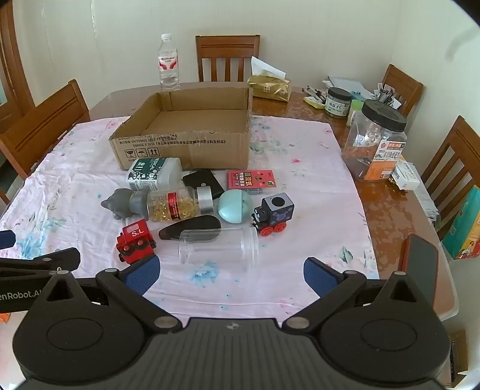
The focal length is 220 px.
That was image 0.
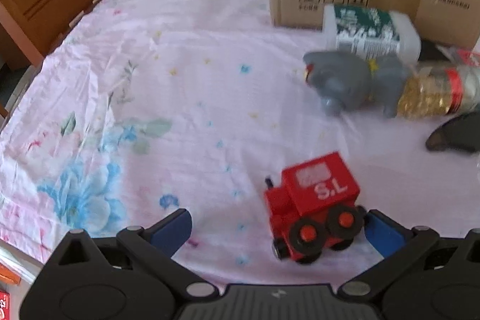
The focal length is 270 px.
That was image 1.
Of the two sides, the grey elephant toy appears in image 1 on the right.
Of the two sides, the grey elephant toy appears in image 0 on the left.
